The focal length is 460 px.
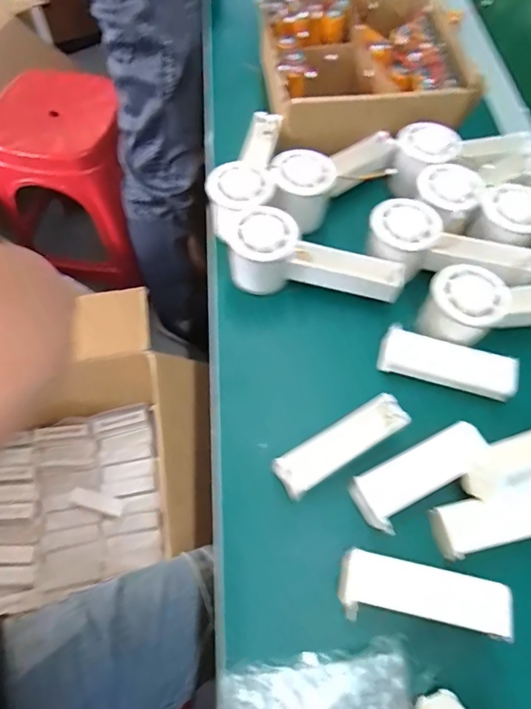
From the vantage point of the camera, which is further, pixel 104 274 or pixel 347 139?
pixel 104 274

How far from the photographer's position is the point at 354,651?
11.72 inches

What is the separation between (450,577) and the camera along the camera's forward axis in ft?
0.989

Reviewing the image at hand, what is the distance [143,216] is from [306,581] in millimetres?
812

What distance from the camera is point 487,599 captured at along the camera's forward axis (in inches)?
11.57

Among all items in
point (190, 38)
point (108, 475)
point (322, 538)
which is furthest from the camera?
point (108, 475)

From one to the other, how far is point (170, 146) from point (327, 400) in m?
0.635

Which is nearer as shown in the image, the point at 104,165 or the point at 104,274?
the point at 104,165

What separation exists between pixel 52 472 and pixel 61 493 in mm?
47

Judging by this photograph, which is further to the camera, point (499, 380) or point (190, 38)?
point (190, 38)

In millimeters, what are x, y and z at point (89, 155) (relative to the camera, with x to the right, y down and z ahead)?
(-359, -405, 932)

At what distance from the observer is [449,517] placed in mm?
321

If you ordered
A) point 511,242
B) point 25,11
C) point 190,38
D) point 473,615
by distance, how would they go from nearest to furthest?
point 473,615, point 511,242, point 190,38, point 25,11

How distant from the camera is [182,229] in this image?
0.987 metres

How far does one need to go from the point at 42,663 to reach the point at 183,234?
0.794m

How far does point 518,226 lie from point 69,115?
0.977 metres

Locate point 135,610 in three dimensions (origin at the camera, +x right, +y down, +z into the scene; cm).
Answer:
(-14.1, 27.6, 49.5)

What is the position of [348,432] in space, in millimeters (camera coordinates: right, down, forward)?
(61, 57, 336)

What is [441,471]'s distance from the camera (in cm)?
33.3

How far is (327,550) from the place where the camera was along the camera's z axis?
33.9cm

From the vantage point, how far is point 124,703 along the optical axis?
452mm

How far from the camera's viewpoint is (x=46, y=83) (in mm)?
978

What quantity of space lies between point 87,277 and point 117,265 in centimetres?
12.3
